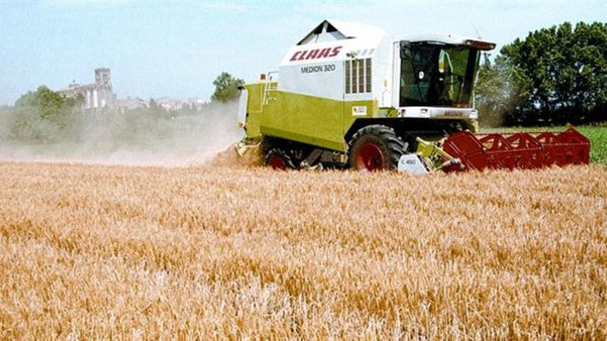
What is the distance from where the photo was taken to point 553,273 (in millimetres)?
3246

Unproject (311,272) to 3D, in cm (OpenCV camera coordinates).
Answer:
(4, 52, 317)

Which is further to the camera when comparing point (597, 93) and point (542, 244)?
point (597, 93)

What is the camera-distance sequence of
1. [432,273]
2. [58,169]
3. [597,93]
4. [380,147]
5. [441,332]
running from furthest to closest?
[597,93], [58,169], [380,147], [432,273], [441,332]

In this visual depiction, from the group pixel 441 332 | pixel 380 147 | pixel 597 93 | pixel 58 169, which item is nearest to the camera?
pixel 441 332

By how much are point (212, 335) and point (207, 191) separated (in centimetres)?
498

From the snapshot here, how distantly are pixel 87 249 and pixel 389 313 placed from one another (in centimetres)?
235

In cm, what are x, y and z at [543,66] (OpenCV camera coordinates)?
(2019, -878, 5250)

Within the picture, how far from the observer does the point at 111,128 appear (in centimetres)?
2573

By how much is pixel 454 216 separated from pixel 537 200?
1.28 m

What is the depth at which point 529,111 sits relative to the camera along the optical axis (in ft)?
158

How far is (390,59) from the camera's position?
9.83 meters

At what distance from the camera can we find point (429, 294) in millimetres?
2781

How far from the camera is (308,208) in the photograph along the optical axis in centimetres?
559

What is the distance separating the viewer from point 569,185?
7.43 meters

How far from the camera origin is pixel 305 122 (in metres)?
11.0

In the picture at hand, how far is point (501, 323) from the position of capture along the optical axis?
8.00ft

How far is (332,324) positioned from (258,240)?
5.98ft

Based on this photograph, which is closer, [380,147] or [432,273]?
[432,273]

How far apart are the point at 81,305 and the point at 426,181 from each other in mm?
5724

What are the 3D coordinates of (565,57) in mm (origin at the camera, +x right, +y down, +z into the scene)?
(22304, -9654, 53062)

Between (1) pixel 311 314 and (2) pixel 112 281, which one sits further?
(2) pixel 112 281

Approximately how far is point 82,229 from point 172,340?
271 centimetres
